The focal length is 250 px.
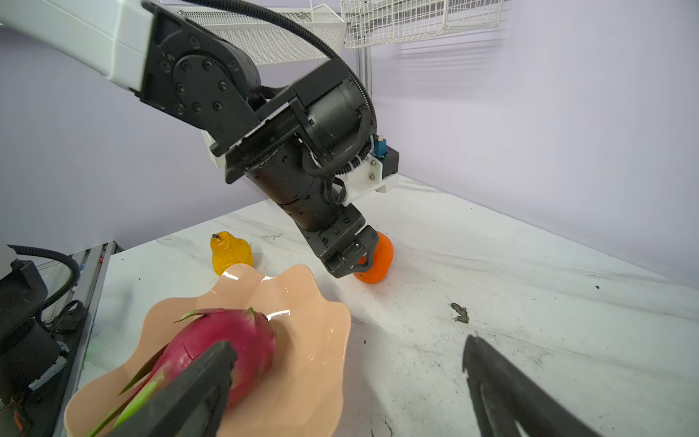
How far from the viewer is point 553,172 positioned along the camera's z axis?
1.453 ft

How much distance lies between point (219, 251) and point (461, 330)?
0.366 metres

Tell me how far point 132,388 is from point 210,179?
0.498 m

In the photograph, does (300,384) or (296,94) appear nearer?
(296,94)

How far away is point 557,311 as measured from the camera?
0.322 meters

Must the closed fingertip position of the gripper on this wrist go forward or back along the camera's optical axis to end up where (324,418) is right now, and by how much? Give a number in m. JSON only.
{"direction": "forward", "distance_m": 0.099}

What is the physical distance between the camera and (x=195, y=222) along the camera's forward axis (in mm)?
646

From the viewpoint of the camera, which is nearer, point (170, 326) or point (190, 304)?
point (170, 326)

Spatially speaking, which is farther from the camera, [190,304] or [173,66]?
[190,304]

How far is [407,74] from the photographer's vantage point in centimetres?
63.8

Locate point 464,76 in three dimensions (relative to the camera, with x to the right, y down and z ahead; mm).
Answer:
(253, -267, 520)

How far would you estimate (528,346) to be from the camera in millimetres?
287

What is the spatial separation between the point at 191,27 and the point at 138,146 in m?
0.520

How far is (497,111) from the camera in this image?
1.599 feet

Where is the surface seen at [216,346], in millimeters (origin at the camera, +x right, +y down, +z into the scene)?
(-46, 45, 88)

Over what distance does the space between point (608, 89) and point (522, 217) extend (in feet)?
0.767

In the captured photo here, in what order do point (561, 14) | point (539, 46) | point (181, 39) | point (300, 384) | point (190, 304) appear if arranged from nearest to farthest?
point (181, 39), point (300, 384), point (190, 304), point (561, 14), point (539, 46)

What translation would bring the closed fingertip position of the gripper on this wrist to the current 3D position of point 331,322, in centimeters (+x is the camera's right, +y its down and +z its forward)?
(-1.4, 6.8, 18.3)

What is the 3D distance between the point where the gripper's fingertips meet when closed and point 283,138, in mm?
155

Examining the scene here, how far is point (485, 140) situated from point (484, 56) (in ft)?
0.491

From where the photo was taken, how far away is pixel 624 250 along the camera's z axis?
1.304ft

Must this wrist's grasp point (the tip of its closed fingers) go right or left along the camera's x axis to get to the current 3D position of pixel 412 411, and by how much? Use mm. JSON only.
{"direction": "right", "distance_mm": 68}

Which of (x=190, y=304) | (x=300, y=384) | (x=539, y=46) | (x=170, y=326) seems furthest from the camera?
(x=539, y=46)

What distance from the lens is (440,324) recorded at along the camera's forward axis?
321 mm

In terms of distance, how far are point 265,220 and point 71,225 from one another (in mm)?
395

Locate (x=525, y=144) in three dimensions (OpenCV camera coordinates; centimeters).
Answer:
(34.3, -11.9, 46.6)

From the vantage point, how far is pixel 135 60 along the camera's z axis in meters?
0.158
